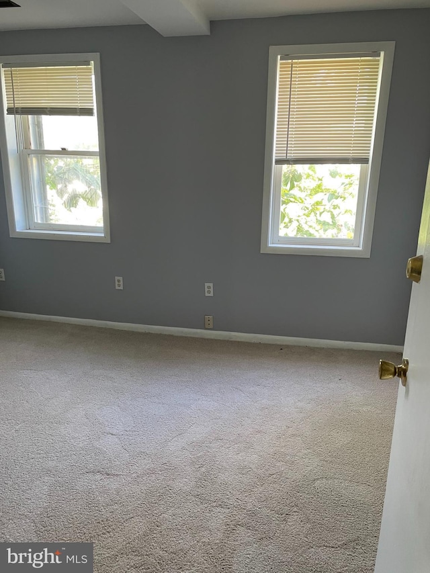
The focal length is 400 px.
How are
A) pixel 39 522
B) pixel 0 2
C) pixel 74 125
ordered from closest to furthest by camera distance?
pixel 39 522 → pixel 0 2 → pixel 74 125

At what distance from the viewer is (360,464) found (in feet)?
6.32

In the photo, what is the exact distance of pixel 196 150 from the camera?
3004mm

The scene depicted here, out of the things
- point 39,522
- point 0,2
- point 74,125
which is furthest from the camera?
point 74,125

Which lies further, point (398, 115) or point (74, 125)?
point (74, 125)

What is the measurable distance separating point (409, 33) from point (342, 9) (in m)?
0.46

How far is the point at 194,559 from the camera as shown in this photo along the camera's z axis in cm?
145

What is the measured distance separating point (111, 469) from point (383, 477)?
127 cm

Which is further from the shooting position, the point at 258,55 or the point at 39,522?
the point at 258,55

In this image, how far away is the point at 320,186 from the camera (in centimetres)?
299

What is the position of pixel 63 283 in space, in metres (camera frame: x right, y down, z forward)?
(-1.37, -0.03, 3.57)

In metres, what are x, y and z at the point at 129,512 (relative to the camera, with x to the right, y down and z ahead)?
(-0.36, 0.94, 1.64)

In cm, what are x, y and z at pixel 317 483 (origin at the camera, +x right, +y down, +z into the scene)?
(47, 90, 180)

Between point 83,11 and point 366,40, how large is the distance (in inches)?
74.6

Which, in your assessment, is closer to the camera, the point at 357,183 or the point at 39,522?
the point at 39,522

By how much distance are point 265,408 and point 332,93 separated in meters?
2.17

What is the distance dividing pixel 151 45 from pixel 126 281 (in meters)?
1.82

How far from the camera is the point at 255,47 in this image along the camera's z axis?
8.98 ft

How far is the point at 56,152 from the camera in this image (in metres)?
3.32

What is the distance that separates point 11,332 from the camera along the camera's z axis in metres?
3.43

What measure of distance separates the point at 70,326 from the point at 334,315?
7.53 ft

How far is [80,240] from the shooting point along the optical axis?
11.2 ft

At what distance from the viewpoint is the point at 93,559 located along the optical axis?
56.7 inches
